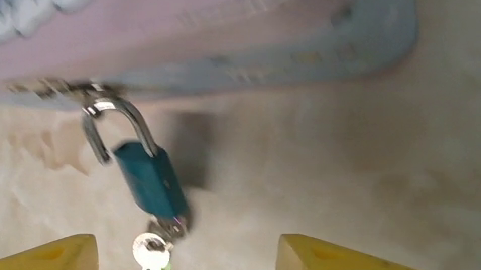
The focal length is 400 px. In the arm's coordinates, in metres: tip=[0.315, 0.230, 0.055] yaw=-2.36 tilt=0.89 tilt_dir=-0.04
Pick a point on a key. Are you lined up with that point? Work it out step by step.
Key: pixel (154, 269)
Spot straight below the gripper: (277, 230)
Offset right in the image ≈ -0.054 m
Offset up in the image ≈ -0.019 m
Image right, in the arm's axes = (cos(yaw), sin(yaw)) = (cos(-2.36), sin(-2.36)) = (-0.710, -0.704)
Image up, in the arm's axes = (-sin(yaw), cos(yaw)) = (0.704, -0.710)
Move = offset right * image right + offset up * image up = -0.054 * (-0.710, -0.704) + (-0.019) * (0.704, -0.710) = (0.025, 0.052) m
Target = tip + move = (0.315, 0.230) + (0.025, 0.052) = (0.340, 0.282) m
Distance to move = sqrt(0.025^2 + 0.052^2) = 0.058 m
Lined up (within 0.02 m)? 0.058 >= 0.02, so no
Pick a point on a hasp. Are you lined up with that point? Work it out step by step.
Hasp: pixel (54, 88)
Spot straight below the gripper: (277, 230)
Offset right in the image ≈ -0.034 m
Offset up in the image ≈ 0.042 m
Image right, in the arm's axes = (cos(yaw), sin(yaw)) = (cos(-2.36), sin(-2.36)) = (-0.710, -0.704)
Image up, in the arm's axes = (-sin(yaw), cos(yaw)) = (0.704, -0.710)
Move = offset right * image right + offset up * image up = -0.034 * (-0.710, -0.704) + 0.042 * (0.704, -0.710) = (0.054, -0.006) m
Target = tip + move = (0.315, 0.230) + (0.054, -0.006) = (0.369, 0.224) m
Distance to move = sqrt(0.054^2 + (-0.006)^2) = 0.054 m
Lined up (within 0.02 m)? 0.054 >= 0.02, so no
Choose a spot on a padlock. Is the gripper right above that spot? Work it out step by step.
Padlock: pixel (152, 180)
Spot straight below the gripper: (277, 230)
Offset right in the image ≈ -0.033 m
Offset up in the image ≈ 0.016 m
Image right, in the arm's axes = (cos(yaw), sin(yaw)) = (cos(-2.36), sin(-2.36)) = (-0.710, -0.704)
Image up, in the arm's axes = (-sin(yaw), cos(yaw)) = (0.704, -0.710)
Move = offset right * image right + offset up * image up = -0.033 * (-0.710, -0.704) + 0.016 * (0.704, -0.710) = (0.035, 0.012) m
Target = tip + move = (0.315, 0.230) + (0.035, 0.012) = (0.350, 0.242) m
Distance to move = sqrt(0.035^2 + 0.012^2) = 0.037 m
Lined up (within 0.02 m)? 0.037 >= 0.02, so no
